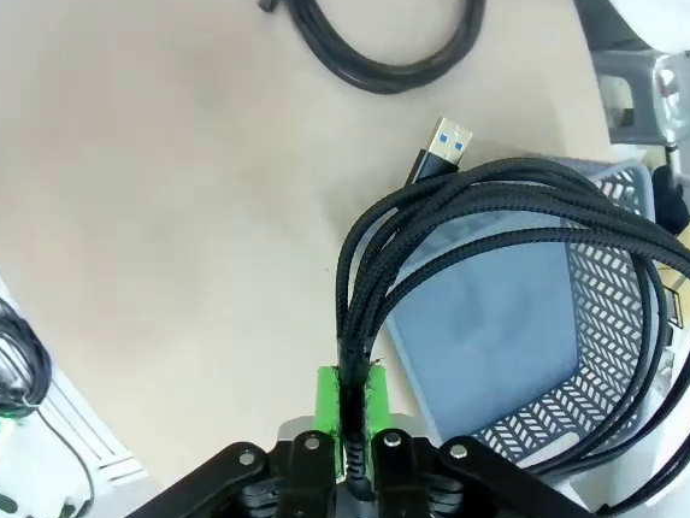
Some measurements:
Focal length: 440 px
larger camera distance the spot at (188, 183) or the spot at (581, 145): spot at (581, 145)
the spot at (192, 455) to the spot at (450, 446) depth separation (cm): 30.6
farther one between the spot at (84, 170) and the spot at (145, 396): spot at (145, 396)
